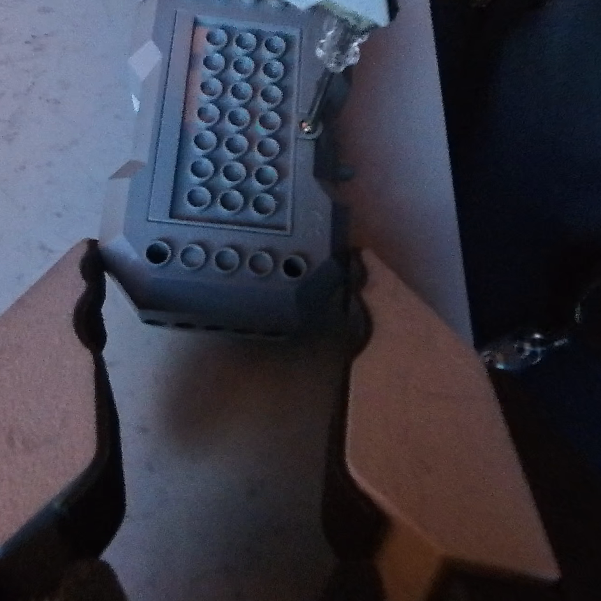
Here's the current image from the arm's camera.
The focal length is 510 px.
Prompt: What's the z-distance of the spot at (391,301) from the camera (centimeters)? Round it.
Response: Somewhere near 11 cm.

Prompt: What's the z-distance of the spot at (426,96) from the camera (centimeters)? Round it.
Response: Somewhere near 18 cm.

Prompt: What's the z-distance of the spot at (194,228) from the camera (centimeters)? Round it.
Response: Somewhere near 12 cm.

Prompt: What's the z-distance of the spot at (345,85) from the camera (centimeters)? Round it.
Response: Somewhere near 13 cm.

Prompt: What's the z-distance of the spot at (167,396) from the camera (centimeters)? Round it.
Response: Somewhere near 15 cm.

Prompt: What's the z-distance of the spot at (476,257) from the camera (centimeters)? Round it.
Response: Somewhere near 22 cm.

